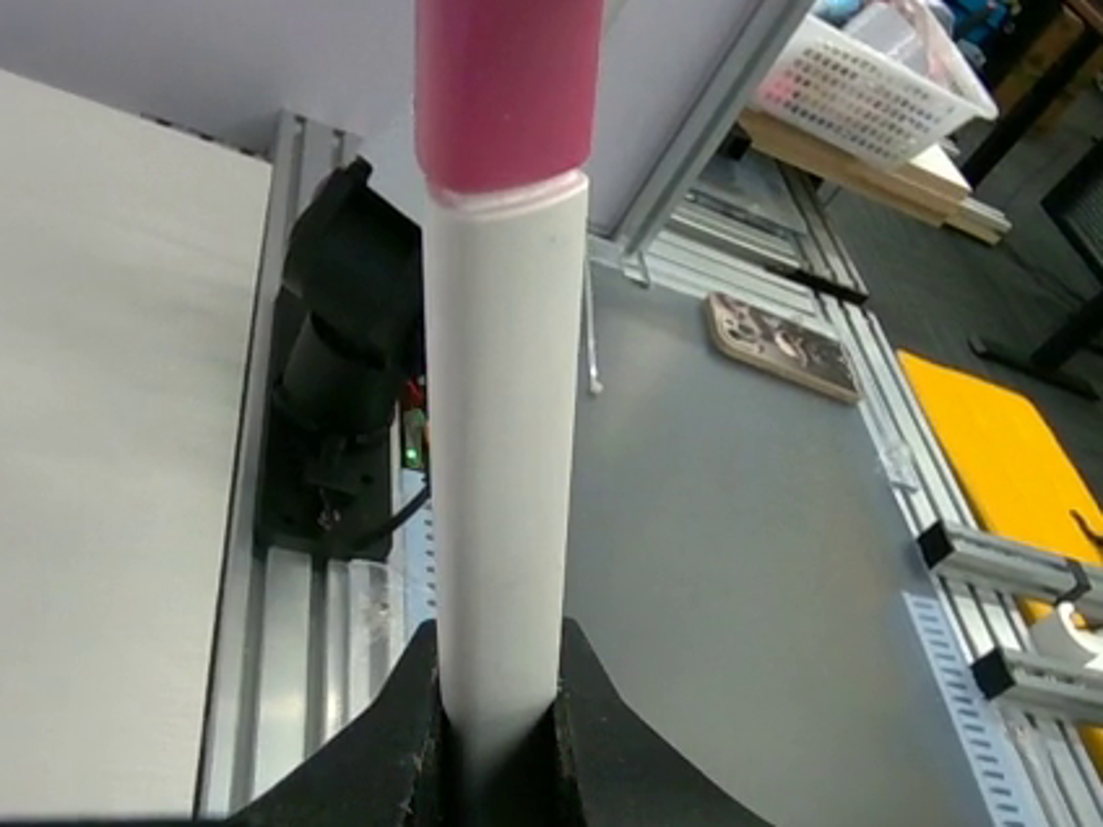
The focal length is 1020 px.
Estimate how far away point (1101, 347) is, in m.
3.896
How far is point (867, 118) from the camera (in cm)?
98.5
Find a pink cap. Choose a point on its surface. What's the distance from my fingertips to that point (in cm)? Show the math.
Where the fingertips would meet: pixel (497, 641), depth ≈ 14.9 cm
Pink cap: pixel (508, 35), depth ≈ 7.0 cm
Ahead = object depth − fingertip depth = 7.0 − 14.9 = -7.9 cm
Right of the fingertips ≈ 0.2 cm
Down from the fingertips ≈ -5.1 cm
Straight-line distance = √(ahead² + right² + down²) = √((-7.9)² + 0.2² + (-5.1)²) = 9.4 cm
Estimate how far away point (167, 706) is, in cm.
43.2
